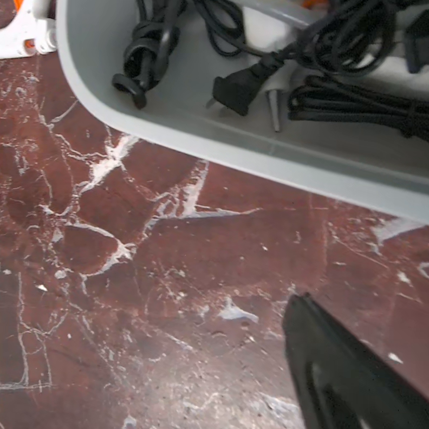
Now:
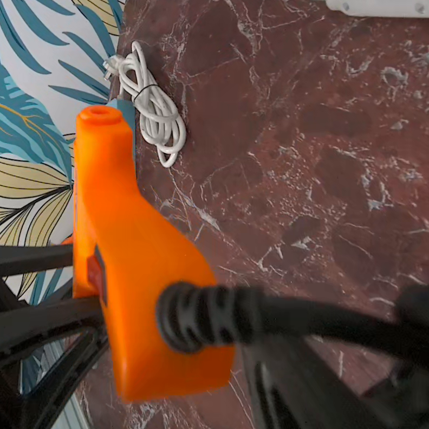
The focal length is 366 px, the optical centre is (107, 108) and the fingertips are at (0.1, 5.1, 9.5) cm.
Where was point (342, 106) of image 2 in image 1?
[2, 116]
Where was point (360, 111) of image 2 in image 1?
[10, 117]
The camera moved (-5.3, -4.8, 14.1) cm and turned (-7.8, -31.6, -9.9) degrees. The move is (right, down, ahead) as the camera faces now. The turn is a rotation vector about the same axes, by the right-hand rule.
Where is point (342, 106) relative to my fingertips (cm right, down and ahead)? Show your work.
Same point in image 1: (2, 116)
Lens distortion: small
Corrected for the turn = (2, 116) rotated by (7.8, 31.6, 9.9) degrees = (213, 65)
Disparity in x = 213 - 342 = -129 px
Pixels from centre = 213 - 107 = 106 px
Depth = (focal length · move right - pixels from centre · move ahead) / disparity = (366 · (-5.3) - 106 · 14.1) / (-129) = (-1939.8 - 1494.6) / (-129) = -3434.4 / (-129) = 26.6 cm
Right of the camera = (x - centre x) · depth / focal length = (342 - 107) · 26.6 / 366 = 17.1 cm
Down from the camera = (y - centre y) · depth / focal length = (106 - 108) · 26.6 / 366 = -0.1 cm
From the fingertips = (right, down, depth) - fingertips = (17.1, -0.1, 26.6) - (0.1, 5.1, 9.5) = (17.0, -5.2, 17.1) cm
Would closing now pinch that exact spot? no
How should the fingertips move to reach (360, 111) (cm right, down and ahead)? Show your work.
Same point in image 1: (10, 117)
Lens distortion: small
Corrected for the turn = (10, 117) rotated by (7.8, 31.6, 9.9) degrees = (221, 67)
Disparity in x = 221 - 360 = -139 px
Pixels from centre = 221 - 107 = 114 px
Depth = (focal length · move right - pixels from centre · move ahead) / disparity = (366 · (-5.3) - 114 · 14.1) / (-139) = (-1939.8 - 1607.4) / (-139) = -3547.2 / (-139) = 25.5 cm
Right of the camera = (x - centre x) · depth / focal length = (360 - 107) · 25.5 / 366 = 17.6 cm
Down from the camera = (y - centre y) · depth / focal length = (111 - 108) · 25.5 / 366 = 0.2 cm
From the fingertips = (right, down, depth) - fingertips = (17.6, 0.2, 25.5) - (0.1, 5.1, 9.5) = (17.5, -4.9, 16.0) cm
Would closing now pinch that exact spot? no
